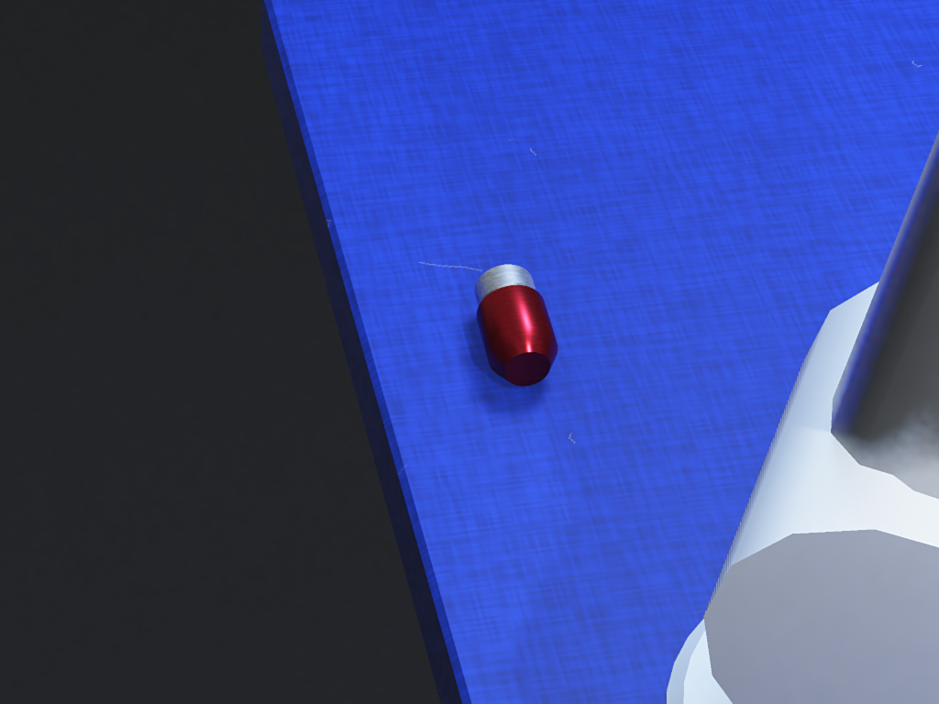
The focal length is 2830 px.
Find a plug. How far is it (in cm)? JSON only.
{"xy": [514, 325], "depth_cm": 83.3}
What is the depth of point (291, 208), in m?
2.182
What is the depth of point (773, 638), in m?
0.639
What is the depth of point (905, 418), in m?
0.610
